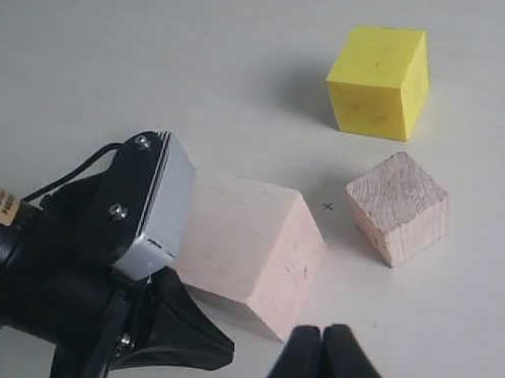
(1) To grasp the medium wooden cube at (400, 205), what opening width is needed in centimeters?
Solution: 6
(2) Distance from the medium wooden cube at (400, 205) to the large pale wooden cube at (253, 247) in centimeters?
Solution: 10
